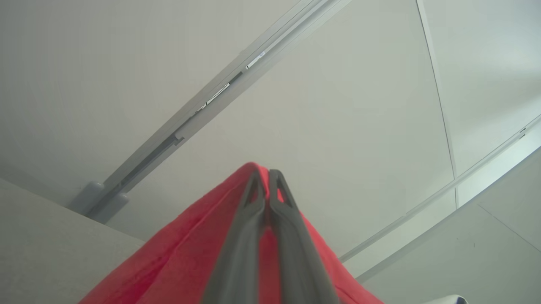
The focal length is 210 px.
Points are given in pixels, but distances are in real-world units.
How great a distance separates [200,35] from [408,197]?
1.04 metres

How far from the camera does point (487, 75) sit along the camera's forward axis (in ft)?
2.38

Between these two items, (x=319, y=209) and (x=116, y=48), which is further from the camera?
(x=319, y=209)

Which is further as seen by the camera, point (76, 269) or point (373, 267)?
point (373, 267)

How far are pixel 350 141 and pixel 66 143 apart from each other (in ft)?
2.62

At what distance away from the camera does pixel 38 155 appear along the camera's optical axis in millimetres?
474

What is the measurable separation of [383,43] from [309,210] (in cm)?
60.8

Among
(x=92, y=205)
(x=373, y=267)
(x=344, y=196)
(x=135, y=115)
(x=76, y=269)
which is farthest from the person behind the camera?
(x=373, y=267)

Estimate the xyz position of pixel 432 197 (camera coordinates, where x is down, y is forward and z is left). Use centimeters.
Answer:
(17.4, 96.9, -77.1)

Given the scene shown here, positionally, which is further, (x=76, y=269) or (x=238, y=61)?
(x=238, y=61)

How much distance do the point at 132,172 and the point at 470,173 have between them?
141.4 centimetres

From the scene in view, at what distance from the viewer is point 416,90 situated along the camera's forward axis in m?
0.66

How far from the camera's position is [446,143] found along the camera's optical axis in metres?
0.84

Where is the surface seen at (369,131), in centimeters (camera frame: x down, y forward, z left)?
(-10.4, 70.4, -33.6)

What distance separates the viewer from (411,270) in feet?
3.03

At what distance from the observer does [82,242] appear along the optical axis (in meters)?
0.31

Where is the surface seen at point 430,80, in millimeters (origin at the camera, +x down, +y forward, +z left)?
(-265, 655, -519)

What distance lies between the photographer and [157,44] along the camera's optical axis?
1.412ft

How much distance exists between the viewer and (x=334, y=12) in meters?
0.49

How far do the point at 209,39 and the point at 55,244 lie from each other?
1.498 feet

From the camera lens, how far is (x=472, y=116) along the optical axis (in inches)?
31.54

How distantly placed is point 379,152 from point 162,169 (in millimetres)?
736

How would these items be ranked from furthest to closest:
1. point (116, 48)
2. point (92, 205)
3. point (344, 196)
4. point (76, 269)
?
point (344, 196)
point (92, 205)
point (116, 48)
point (76, 269)
